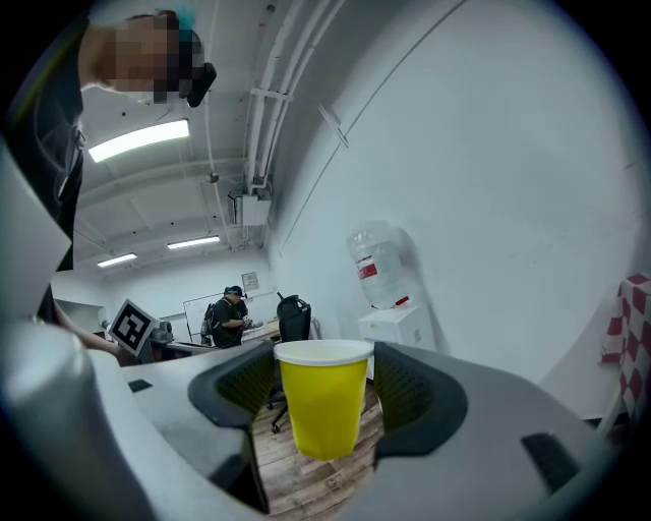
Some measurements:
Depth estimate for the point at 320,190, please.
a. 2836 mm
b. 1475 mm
b.
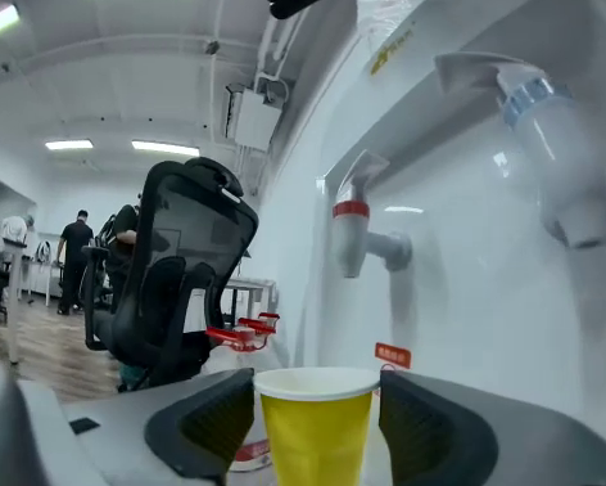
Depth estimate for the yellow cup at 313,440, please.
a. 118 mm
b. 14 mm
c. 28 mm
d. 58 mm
d.
